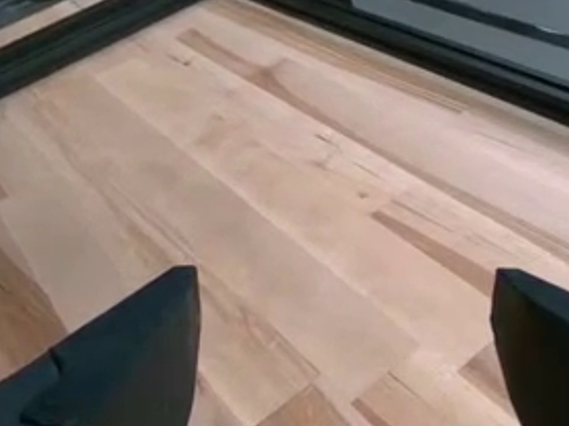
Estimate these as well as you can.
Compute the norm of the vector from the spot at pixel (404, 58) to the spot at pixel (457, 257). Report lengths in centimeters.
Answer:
Straight line: 22.6 cm.
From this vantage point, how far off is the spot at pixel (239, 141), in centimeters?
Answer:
That's 49.3 cm.
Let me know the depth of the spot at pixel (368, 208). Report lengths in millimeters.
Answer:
It's about 406 mm away.
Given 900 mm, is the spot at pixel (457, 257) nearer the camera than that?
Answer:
Yes.
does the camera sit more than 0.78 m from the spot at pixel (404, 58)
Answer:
No.
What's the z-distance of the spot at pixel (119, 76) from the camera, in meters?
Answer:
0.620 m.
